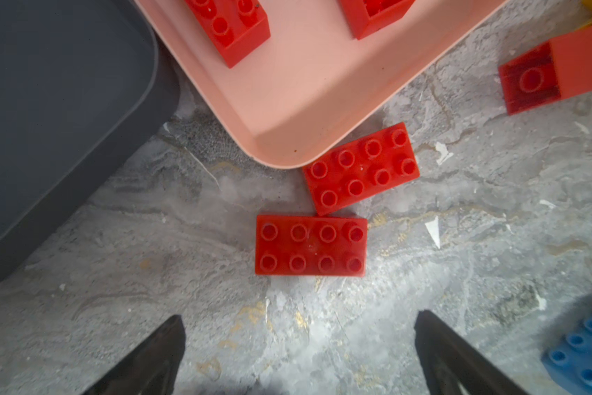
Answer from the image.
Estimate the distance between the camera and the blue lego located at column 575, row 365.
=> 15.1 cm
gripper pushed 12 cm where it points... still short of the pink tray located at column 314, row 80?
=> No
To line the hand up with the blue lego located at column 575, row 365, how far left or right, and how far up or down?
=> Right 18.0 cm, then down 7.3 cm
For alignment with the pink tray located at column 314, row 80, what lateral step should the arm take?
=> Right 1.1 cm
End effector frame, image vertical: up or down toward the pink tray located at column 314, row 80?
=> Up
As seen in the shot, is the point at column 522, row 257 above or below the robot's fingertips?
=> Above
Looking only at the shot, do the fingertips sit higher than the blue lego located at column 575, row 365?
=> Yes
